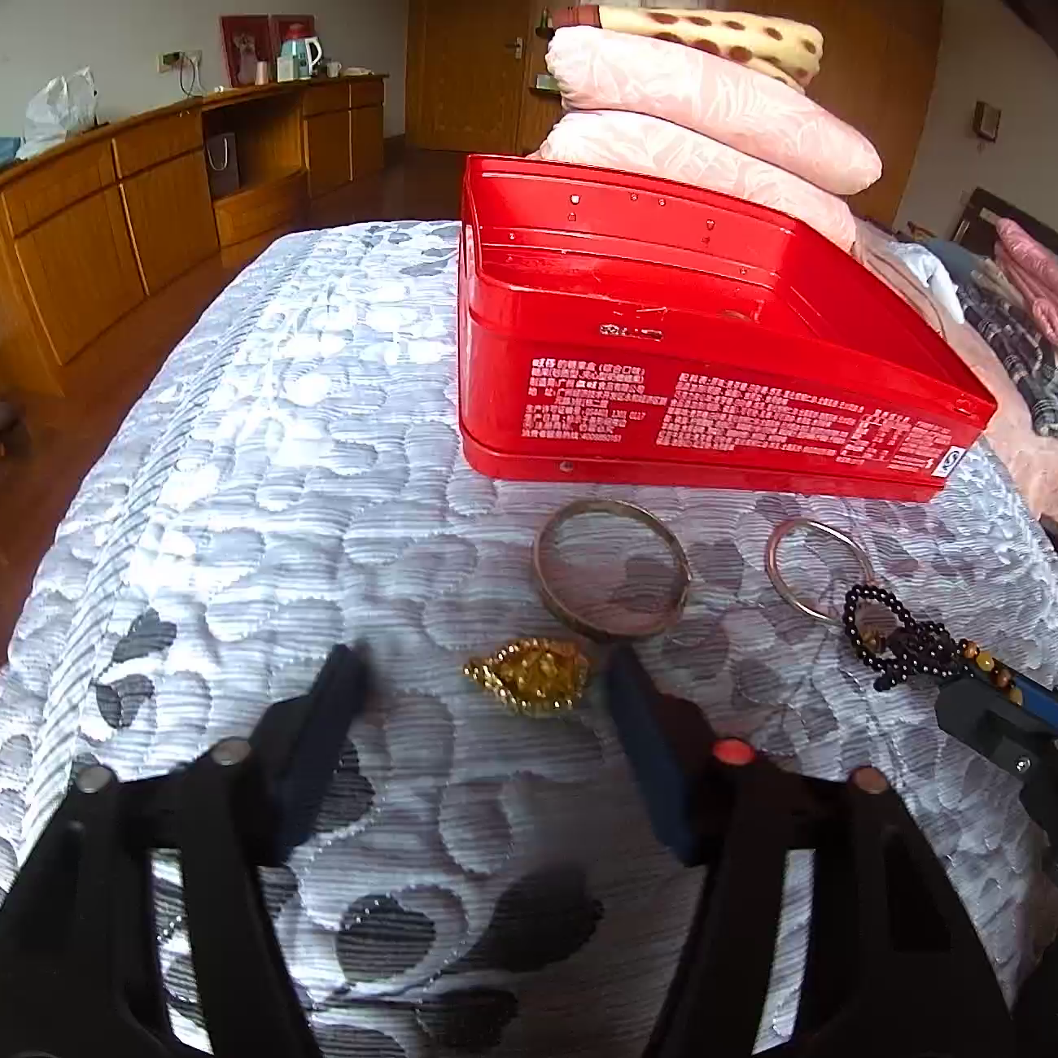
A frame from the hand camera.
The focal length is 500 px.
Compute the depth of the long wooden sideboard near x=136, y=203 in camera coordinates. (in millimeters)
952 mm
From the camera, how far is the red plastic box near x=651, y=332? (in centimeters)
12.1 cm
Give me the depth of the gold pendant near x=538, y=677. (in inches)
4.7 in
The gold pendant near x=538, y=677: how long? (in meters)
0.030 m
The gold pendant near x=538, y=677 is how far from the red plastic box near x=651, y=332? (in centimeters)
9.4 cm
